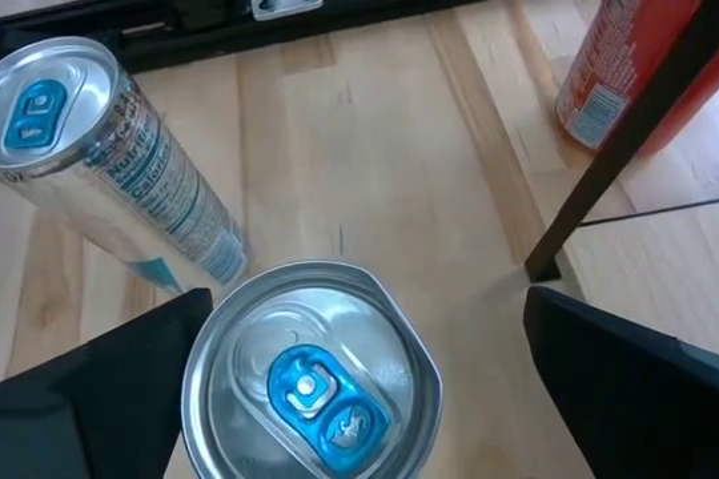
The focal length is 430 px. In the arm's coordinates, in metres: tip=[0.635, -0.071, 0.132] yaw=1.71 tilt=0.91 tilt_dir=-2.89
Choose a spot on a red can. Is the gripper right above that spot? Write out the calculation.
Red can: pixel (638, 25)
Going straight down, the gripper lands at: (377, 310)
Gap right in the picture ~ 0.115 m
Gap up in the picture ~ 0.127 m
Picture right, in the arm's axes = (cos(yaw), sin(yaw)) = (cos(1.71), sin(1.71)) = (-0.139, 0.990)
Picture up, in the arm's axes = (-sin(yaw), cos(yaw)) = (-0.990, -0.139)
Move = gap right * picture right + gap up * picture up = 0.115 * (-0.139, 0.990) + 0.127 * (-0.990, -0.139) = (-0.142, 0.096) m
New position = tip + move = (0.635, -0.071) + (-0.142, 0.096) = (0.493, 0.025) m
Length of the move = sqrt((-0.142)**2 + 0.096**2) = 0.171 m
Lined up (within 0.02 m)? 0.171 >= 0.02, so no
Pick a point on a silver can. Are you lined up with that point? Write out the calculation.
Silver can: pixel (313, 386)
Going straight down, the gripper lands at: (377, 310)
Gap right in the picture ~ -0.013 m
Gap up in the picture ~ -0.021 m
Picture right, in the arm's axes = (cos(yaw), sin(yaw)) = (cos(1.71), sin(1.71)) = (-0.139, 0.990)
Picture up, in the arm's axes = (-sin(yaw), cos(yaw)) = (-0.990, -0.139)
Move = gap right * picture right + gap up * picture up = -0.013 * (-0.139, 0.990) + (-0.021) * (-0.990, -0.139) = (0.023, -0.010) m
New position = tip + move = (0.635, -0.071) + (0.023, -0.010) = (0.658, -0.081) m
Length of the move = sqrt(0.023**2 + (-0.010)**2) = 0.025 m
Lined up (within 0.02 m)? 0.025 >= 0.02, so no
